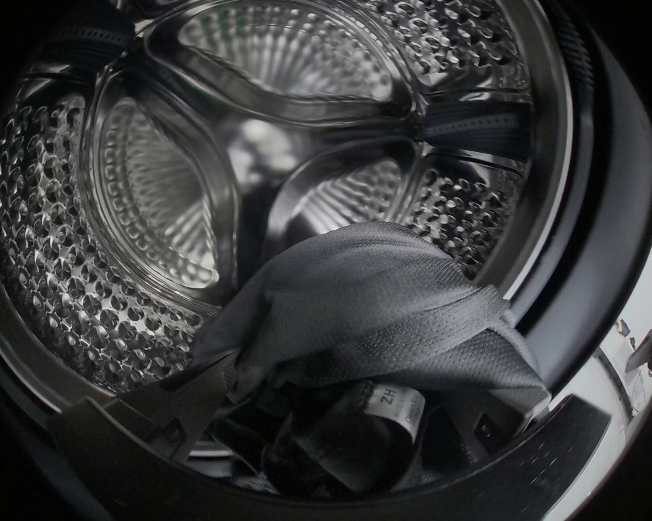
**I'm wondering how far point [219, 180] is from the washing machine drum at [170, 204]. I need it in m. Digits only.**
0.071

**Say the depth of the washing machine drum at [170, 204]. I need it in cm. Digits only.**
15.8

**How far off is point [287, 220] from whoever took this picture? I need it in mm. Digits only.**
207

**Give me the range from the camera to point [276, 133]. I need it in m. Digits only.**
0.151

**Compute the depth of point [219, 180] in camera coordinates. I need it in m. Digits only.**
0.157

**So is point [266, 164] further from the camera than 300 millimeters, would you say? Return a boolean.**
false

